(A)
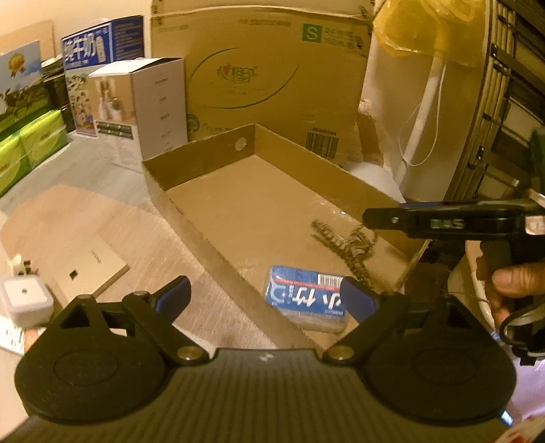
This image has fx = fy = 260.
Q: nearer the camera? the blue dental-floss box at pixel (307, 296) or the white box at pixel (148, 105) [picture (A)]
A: blue dental-floss box
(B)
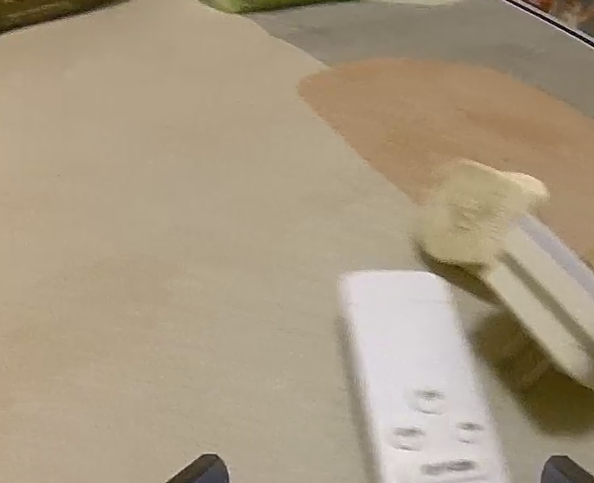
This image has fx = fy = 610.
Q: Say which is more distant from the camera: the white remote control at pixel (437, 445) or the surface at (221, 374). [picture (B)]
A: surface at (221, 374)
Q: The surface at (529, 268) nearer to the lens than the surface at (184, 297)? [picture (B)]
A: yes
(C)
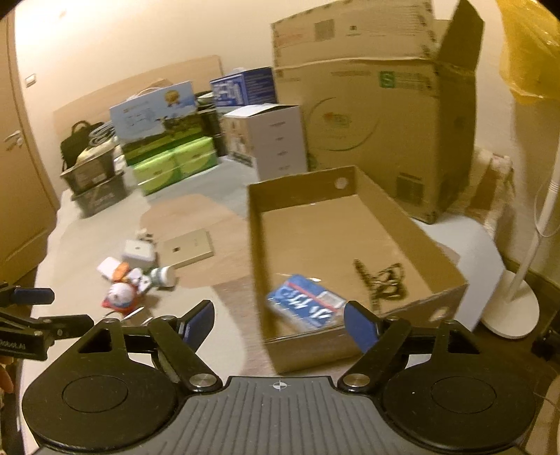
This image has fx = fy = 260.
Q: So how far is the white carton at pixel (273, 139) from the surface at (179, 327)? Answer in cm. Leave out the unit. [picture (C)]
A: 49.3
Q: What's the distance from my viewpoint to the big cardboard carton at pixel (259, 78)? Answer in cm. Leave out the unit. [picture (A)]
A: 37.2
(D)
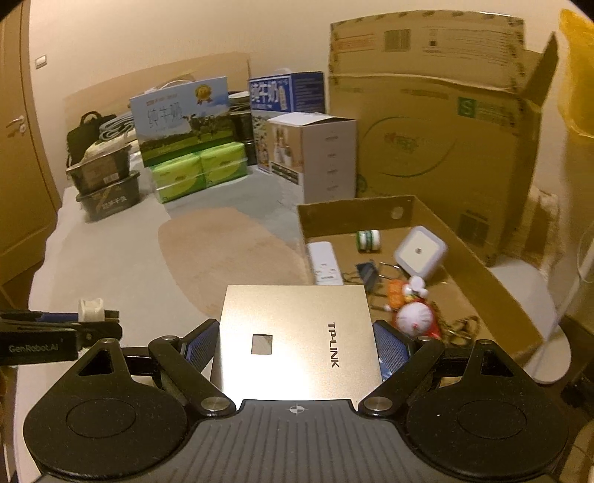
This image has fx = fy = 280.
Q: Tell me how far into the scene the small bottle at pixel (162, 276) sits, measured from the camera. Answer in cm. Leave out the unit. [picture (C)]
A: 35.8
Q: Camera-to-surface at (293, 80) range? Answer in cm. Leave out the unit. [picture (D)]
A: 50.7
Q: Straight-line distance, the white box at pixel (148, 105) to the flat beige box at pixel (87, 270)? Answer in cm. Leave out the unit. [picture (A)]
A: 26.7
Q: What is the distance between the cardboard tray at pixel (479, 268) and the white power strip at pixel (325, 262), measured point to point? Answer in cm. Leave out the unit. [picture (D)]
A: 21.1
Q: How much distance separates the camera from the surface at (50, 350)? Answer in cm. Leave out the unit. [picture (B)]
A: 20.5
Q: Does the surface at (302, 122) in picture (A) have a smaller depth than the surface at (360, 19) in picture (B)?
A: yes
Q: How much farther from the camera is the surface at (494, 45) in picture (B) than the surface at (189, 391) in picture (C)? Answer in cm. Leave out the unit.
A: 41.8
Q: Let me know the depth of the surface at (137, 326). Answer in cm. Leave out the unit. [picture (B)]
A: 21.7
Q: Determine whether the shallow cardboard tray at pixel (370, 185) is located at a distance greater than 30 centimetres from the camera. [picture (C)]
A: yes
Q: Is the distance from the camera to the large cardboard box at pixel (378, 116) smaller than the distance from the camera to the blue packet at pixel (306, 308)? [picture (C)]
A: no
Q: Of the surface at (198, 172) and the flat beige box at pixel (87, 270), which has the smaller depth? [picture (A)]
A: flat beige box at pixel (87, 270)
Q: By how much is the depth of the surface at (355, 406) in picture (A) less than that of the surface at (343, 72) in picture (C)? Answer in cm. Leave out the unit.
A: 33.9
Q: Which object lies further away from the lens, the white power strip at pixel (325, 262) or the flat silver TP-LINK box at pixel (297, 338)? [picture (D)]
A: white power strip
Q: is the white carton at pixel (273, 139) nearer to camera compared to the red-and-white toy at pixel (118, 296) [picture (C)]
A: no
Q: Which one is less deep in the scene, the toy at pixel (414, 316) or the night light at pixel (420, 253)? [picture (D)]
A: toy
